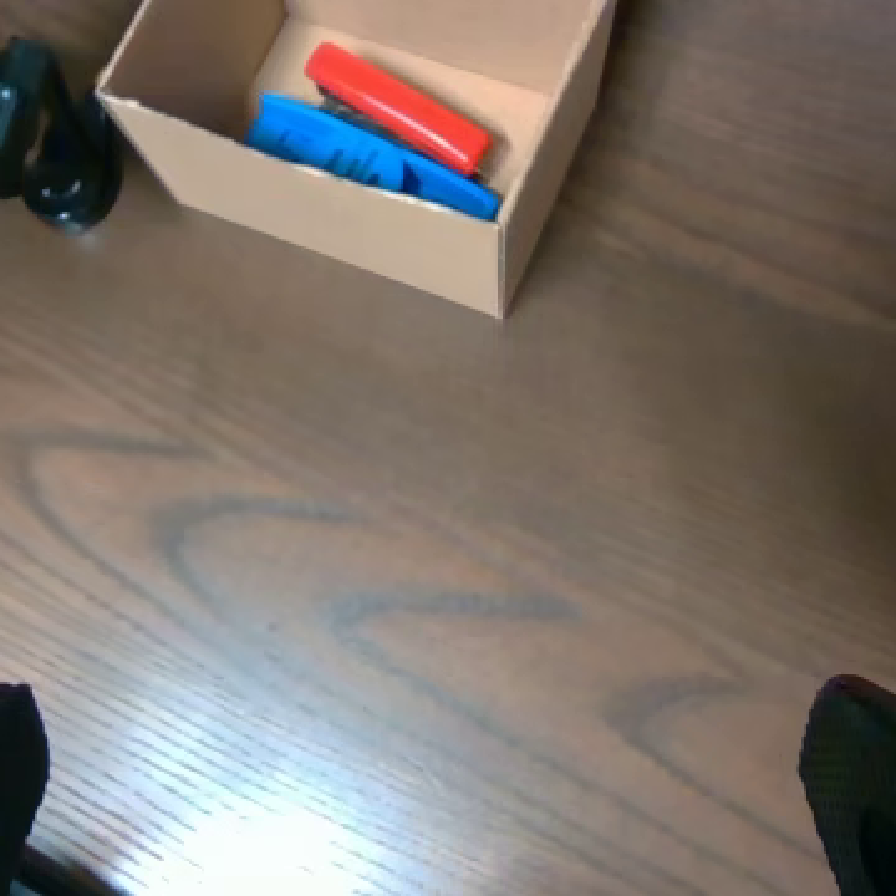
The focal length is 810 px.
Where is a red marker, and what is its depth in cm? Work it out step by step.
Position in the image: (404, 110)
Opposite edges: (309, 58), (484, 158)
Size in pixels = sqrt((484 - 309)^2 + (158 - 58)^2) = 202 px
Actual size: about 10.3 cm
Distance from the camera = focal length * actual size / size in pixels = 810 * 10.3 / 202 = 41.3 cm
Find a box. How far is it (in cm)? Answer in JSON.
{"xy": [504, 58], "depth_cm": 42.5}
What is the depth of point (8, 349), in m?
0.434
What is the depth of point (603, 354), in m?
0.402
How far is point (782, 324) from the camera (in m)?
0.397
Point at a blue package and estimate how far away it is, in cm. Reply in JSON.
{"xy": [299, 133], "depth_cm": 41.2}
